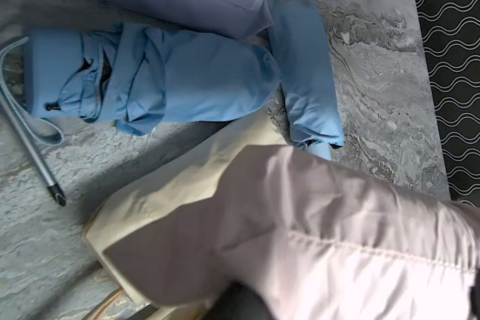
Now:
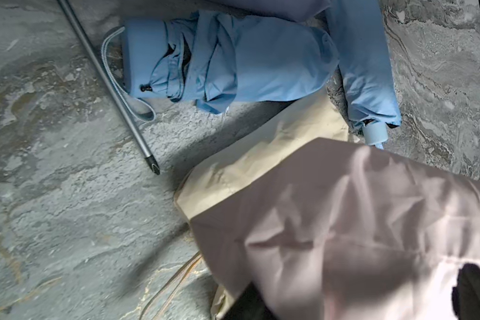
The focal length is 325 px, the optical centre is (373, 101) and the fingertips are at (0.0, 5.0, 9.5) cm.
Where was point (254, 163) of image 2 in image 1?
[183, 189]
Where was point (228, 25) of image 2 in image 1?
[157, 39]
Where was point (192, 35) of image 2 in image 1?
[114, 48]
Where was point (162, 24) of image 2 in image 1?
[78, 36]
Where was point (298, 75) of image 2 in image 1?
[236, 94]
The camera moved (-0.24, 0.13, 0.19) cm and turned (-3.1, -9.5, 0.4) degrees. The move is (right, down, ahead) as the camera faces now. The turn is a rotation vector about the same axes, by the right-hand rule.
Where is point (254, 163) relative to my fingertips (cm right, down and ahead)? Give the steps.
Match in image 1: (183, 189)
Lens distortion: small
Without the rotation = (183, 189) rotated by (3.1, 9.5, -0.4) degrees = (252, 165)
Parallax in x = 252 - 254 = -2 px, too small to triangulate
Depth ≈ 26.8 cm
Right of the camera ≈ -9.8 cm
Down from the camera ≈ 4.8 cm
From the fingertips = (right, down, depth) - fingertips = (-9.8, 4.8, 26.8) - (0.0, 5.0, 9.5) = (-9.8, -0.2, 17.3) cm
Would closing now pinch that exact spot? no
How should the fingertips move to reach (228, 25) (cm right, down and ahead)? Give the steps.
Match in image 1: (157, 39)
Lens distortion: small
Without the rotation = (157, 39) rotated by (3.1, 9.5, -0.4) degrees = (225, 28)
Parallax in x = 225 - 228 = -3 px, too small to triangulate
Depth ≈ 25.0 cm
Right of the camera ≈ -11.1 cm
Down from the camera ≈ -5.4 cm
From the fingertips = (right, down, depth) - fingertips = (-11.1, -5.4, 25.0) - (0.0, 5.0, 9.5) = (-11.1, -10.4, 15.5) cm
Would closing now pinch that exact spot? no
